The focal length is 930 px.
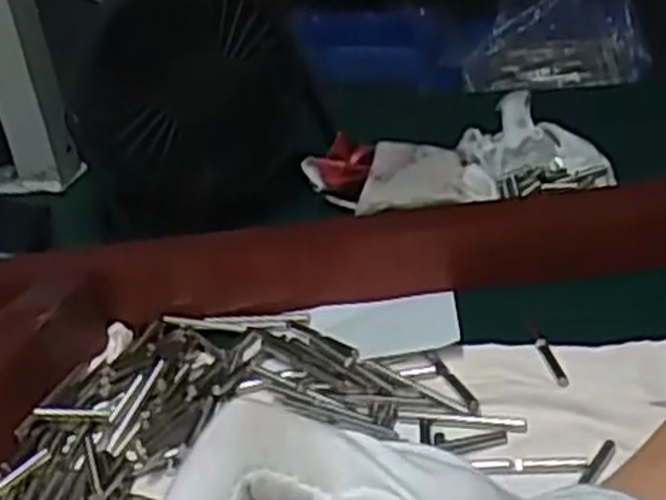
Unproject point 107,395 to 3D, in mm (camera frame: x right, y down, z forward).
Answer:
(-97, 63, 418)

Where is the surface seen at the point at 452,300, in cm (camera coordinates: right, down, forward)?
(5.9, 2.5, 45.7)

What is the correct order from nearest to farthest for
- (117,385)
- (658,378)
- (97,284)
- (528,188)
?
(658,378)
(117,385)
(97,284)
(528,188)

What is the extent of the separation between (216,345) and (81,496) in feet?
0.333

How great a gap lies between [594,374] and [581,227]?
0.306ft

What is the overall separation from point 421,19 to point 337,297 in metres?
1.186

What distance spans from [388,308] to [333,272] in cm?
3.3

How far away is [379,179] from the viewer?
54.1cm

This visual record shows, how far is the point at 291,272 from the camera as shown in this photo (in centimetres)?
46.3

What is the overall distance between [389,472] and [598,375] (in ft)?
0.724

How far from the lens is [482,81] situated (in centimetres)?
139.8

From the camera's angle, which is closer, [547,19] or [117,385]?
[117,385]

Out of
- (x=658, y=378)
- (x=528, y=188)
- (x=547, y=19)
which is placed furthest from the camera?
(x=547, y=19)

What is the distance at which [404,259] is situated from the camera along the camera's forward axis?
17.72 inches

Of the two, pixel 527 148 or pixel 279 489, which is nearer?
pixel 279 489

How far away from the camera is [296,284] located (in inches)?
18.32

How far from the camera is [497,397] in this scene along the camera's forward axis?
1.257 ft

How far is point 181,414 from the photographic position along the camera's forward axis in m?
0.404

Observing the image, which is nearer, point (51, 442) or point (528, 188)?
point (51, 442)

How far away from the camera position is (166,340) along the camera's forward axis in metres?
0.459

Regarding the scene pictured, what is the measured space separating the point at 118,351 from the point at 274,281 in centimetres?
8.0

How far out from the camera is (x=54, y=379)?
432 mm

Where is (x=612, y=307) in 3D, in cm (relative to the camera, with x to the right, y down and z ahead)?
(14.2, 2.9, 46.0)
